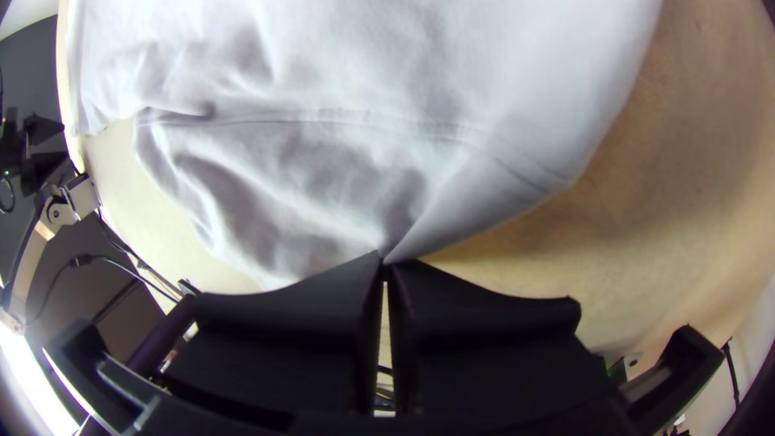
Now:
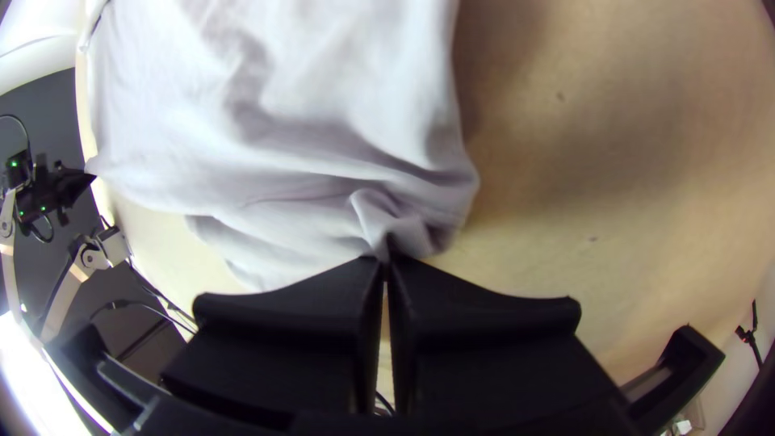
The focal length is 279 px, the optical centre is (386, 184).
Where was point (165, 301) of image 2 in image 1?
[136, 258]
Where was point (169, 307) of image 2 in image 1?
[140, 265]
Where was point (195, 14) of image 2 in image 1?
out of view
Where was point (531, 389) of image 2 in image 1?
on the gripper
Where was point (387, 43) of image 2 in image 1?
out of view
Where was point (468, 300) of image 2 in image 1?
on the gripper
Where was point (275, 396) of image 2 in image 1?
on the gripper
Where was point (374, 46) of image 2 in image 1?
out of view
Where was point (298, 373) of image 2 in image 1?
on the gripper
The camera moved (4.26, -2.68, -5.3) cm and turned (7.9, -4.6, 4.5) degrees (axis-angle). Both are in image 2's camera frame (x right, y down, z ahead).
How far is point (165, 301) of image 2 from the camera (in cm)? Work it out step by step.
Same point in image 1: (136, 258)
Lens distortion: too large to triangulate
Estimated depth ~ 35.1 cm
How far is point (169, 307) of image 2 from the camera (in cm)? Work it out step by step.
Same point in image 1: (140, 265)
Lens distortion: too large to triangulate
Estimated depth ~ 35.3 cm
